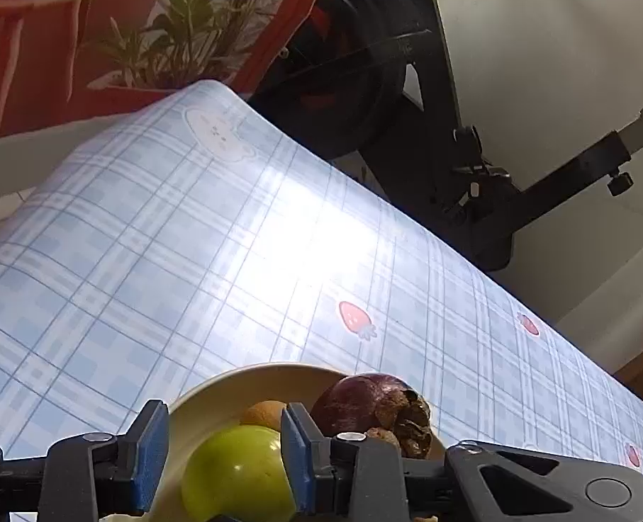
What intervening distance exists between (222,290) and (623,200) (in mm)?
1189

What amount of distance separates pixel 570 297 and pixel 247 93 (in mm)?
951

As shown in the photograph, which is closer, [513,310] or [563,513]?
[563,513]

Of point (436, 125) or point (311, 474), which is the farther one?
point (436, 125)

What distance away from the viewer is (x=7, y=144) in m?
0.654

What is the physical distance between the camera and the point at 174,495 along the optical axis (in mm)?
180

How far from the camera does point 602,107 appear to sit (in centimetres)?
110.6

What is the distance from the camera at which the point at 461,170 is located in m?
0.885

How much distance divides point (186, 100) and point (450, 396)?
29.4 cm

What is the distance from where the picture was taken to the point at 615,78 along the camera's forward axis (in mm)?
1062

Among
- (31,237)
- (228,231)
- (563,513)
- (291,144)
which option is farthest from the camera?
(291,144)

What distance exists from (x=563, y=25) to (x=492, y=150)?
0.375m

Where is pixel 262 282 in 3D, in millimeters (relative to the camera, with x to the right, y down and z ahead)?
(-34, 12, 307)

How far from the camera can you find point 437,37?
98.4 centimetres

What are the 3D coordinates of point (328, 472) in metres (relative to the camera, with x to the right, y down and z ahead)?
(0.002, 0.043, 0.103)

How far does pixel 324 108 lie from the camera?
1145mm

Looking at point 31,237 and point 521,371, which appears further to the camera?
point 521,371

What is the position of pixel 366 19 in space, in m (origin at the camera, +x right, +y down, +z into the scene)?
(0.108, -0.496, 1.020)

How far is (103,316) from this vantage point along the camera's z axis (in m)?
0.233

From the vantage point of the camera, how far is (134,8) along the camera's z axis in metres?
0.663

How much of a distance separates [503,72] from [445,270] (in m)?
0.966

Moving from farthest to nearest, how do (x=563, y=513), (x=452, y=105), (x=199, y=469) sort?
(x=452, y=105) → (x=199, y=469) → (x=563, y=513)

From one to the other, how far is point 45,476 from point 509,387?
363 millimetres
